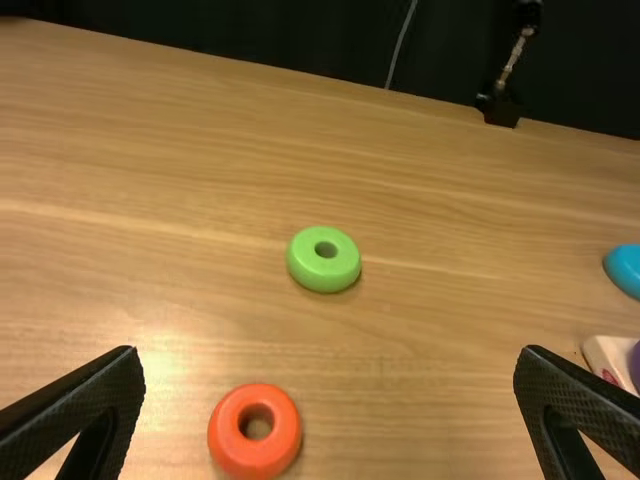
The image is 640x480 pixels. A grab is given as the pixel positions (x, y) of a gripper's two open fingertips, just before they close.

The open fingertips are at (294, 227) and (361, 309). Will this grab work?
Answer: Yes

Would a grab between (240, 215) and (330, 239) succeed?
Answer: No

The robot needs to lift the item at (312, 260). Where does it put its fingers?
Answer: [[271, 252], [371, 279]]

